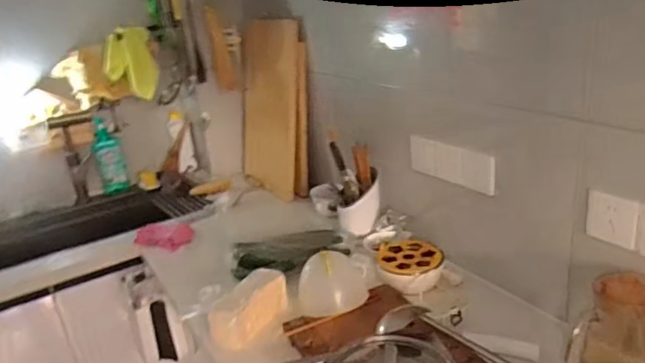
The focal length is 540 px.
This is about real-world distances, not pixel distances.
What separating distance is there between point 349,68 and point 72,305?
1395 mm

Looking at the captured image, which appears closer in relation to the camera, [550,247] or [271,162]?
[550,247]

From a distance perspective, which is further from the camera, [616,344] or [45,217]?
[45,217]

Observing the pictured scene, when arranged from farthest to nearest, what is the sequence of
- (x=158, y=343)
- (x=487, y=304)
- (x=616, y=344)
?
(x=158, y=343), (x=487, y=304), (x=616, y=344)

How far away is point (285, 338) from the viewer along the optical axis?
107.9 cm

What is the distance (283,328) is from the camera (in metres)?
1.113

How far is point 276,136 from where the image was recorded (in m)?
1.987

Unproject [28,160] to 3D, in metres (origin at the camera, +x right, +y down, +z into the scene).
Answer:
(-1.015, -0.074, 1.865)

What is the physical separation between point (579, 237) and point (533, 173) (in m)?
0.146

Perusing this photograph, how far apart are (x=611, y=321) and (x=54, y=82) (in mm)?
1788

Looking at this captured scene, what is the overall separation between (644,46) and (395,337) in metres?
0.626

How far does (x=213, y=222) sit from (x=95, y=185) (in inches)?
22.36

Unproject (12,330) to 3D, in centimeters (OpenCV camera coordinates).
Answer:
(-94.1, 45.1, 163.2)

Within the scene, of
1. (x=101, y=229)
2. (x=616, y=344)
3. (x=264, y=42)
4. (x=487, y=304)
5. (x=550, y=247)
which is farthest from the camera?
(x=101, y=229)

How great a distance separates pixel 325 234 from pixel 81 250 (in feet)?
2.575

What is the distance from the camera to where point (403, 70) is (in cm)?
238.6

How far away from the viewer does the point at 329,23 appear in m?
2.201

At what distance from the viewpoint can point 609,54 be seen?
85.6 cm

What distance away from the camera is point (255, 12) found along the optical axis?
193.7 centimetres

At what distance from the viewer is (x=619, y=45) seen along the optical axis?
33.09 inches

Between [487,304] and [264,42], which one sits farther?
[264,42]

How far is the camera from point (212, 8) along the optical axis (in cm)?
183.9

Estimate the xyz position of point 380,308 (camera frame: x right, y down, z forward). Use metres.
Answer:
(0.122, 0.265, 1.125)
